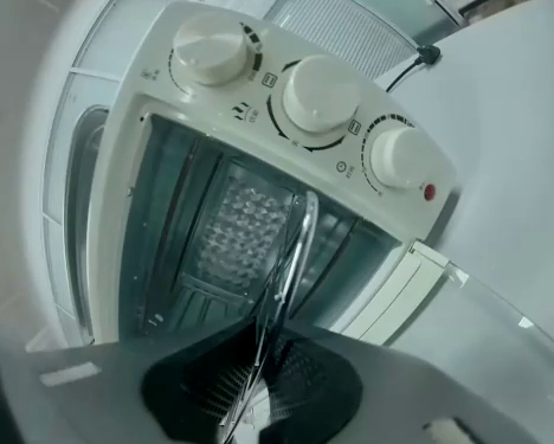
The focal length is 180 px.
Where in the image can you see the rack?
(285, 253)

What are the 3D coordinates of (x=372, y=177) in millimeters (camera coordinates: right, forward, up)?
(59, 105, 28)

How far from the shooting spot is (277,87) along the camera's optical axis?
8.5 centimetres

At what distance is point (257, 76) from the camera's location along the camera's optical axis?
82mm

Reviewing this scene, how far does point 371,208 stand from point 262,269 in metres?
0.318

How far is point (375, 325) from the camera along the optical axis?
129mm

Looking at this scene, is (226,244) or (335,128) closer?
(335,128)

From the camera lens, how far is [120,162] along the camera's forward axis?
0.288 ft

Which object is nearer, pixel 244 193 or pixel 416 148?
pixel 416 148

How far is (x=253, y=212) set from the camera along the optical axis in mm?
361

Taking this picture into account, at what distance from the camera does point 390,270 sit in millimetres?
138

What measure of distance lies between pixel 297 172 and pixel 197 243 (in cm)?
31.1

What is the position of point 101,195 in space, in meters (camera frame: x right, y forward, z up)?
(-0.118, 0.088, 0.019)

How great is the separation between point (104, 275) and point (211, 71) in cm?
17.1

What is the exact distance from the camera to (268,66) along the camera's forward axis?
3.17 inches

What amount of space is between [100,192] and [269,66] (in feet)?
0.434

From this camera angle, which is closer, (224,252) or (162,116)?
(162,116)

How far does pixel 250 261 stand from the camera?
0.387 metres
